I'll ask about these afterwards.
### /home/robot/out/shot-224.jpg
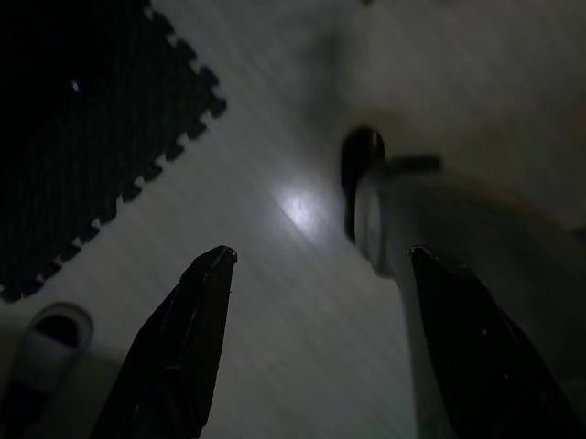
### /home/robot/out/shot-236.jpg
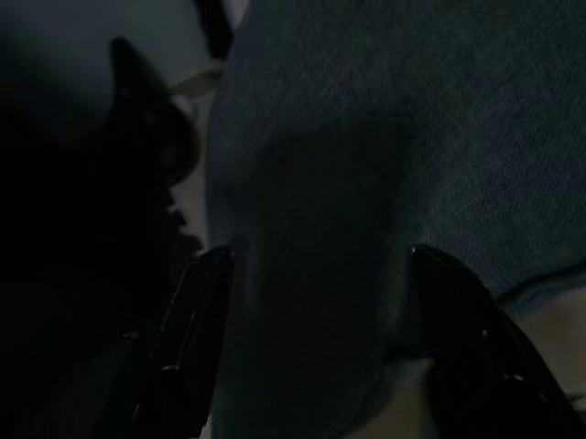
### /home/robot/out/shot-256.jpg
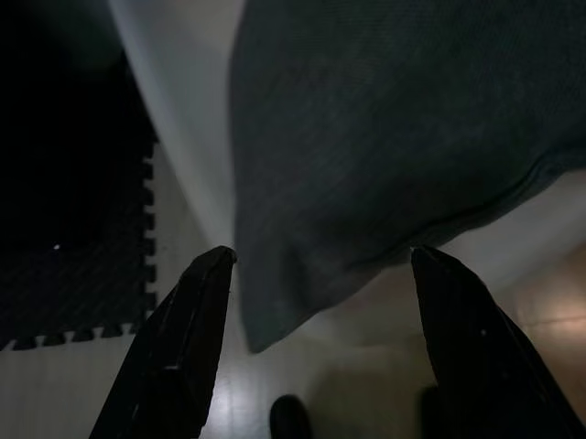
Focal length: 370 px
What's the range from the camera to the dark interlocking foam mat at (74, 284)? 68.2 centimetres.
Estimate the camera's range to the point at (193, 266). 9.5 centimetres.
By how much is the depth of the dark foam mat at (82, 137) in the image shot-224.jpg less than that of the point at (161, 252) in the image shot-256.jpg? 11.2 centimetres.
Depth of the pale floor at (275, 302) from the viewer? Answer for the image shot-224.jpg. 66.2 centimetres.
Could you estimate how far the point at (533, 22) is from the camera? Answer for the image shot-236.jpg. 9.0 centimetres.
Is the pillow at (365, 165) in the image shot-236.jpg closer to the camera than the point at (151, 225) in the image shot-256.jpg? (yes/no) Yes.
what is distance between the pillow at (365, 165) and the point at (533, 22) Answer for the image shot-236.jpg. 5.2 centimetres.
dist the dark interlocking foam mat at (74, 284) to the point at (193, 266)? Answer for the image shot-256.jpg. 71.1 centimetres.
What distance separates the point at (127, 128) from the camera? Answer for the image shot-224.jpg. 59.3 centimetres.
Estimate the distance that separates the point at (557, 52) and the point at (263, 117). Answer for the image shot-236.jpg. 7.8 centimetres.
